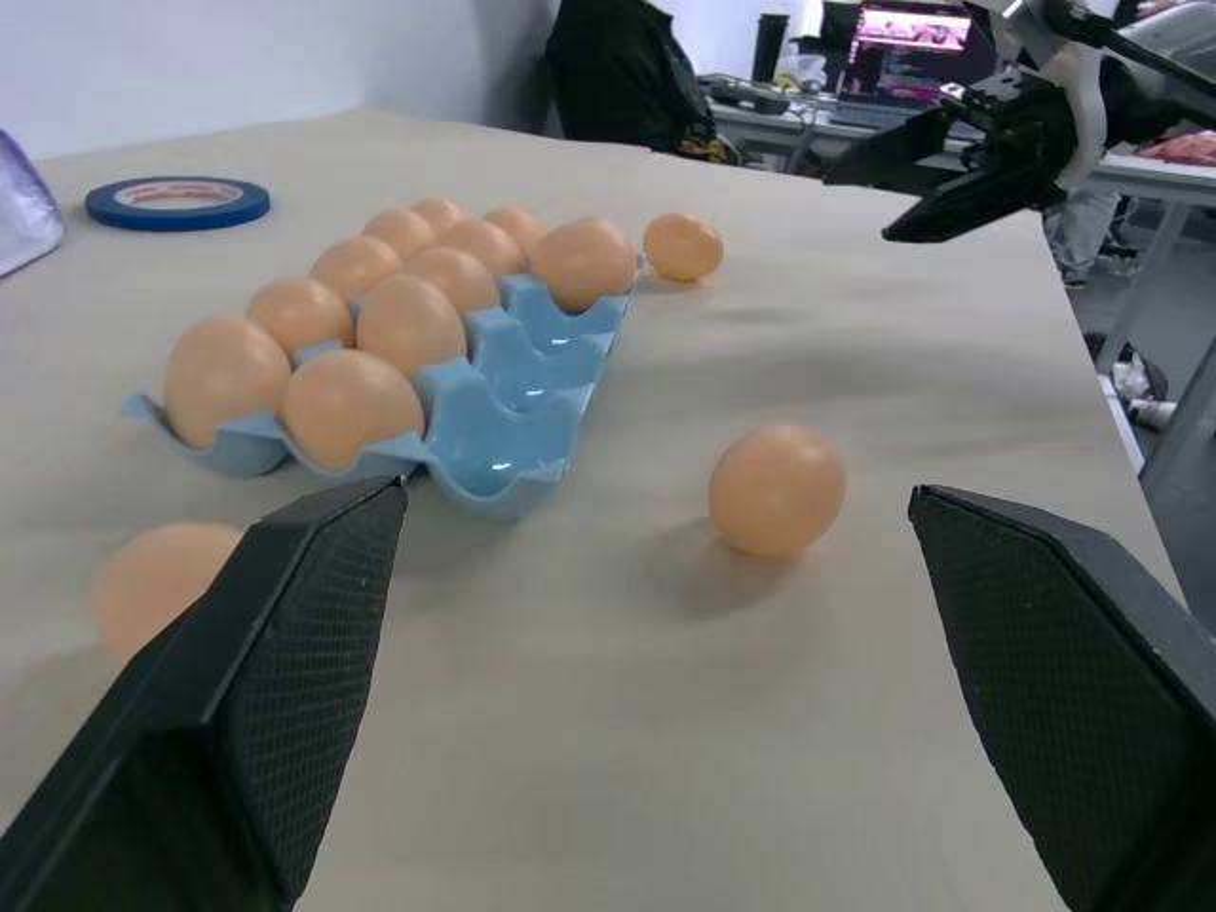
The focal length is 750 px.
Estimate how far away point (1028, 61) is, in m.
0.352
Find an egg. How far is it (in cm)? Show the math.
Position in the image: (225, 375)
Endpoints: (165, 406), (277, 343)
Span in pixels = sqrt((277 - 165)^2 + (406 - 343)^2) = 129 px
Real span ≈ 4.0 cm
Depth = focal length * real span / span in pixels = 750 * 4.0 / 129 = 23.3 cm
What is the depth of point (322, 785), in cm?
7.4
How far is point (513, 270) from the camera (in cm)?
37.0
